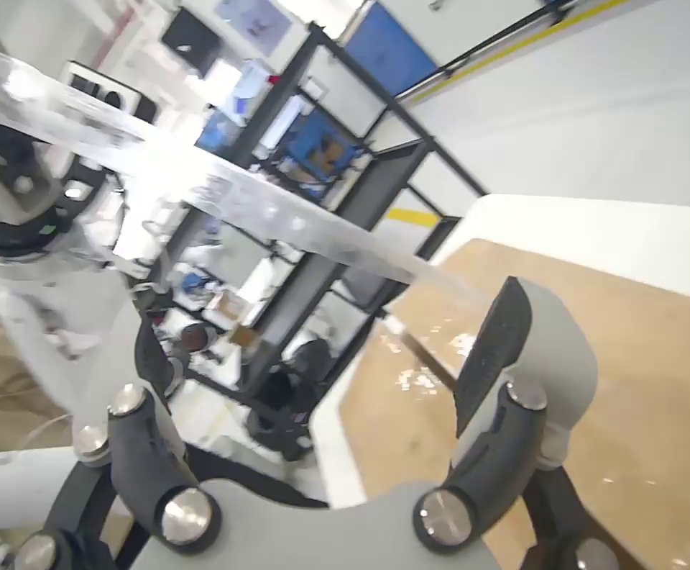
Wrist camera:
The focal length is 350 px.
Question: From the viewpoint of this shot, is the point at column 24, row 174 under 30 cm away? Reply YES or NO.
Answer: YES

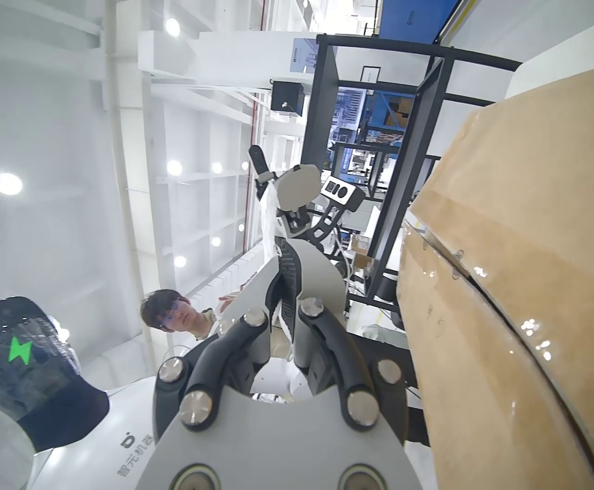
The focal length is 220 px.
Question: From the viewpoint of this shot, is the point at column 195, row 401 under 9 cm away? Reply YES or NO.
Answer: YES

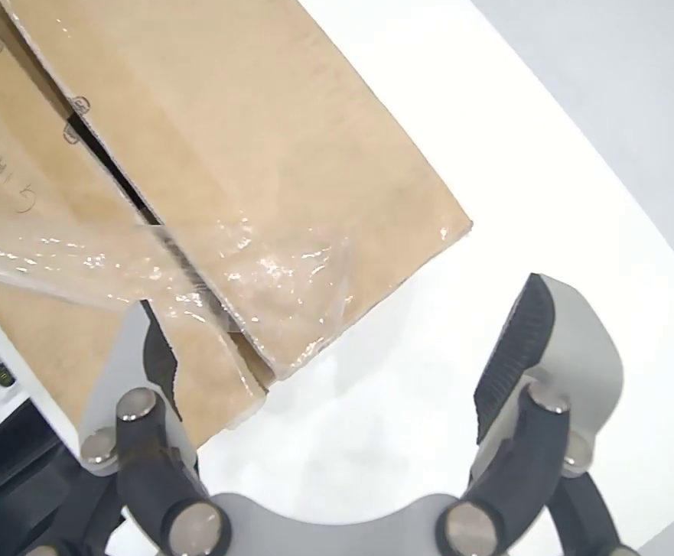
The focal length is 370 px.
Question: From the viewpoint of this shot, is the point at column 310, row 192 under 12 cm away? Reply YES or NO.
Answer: NO

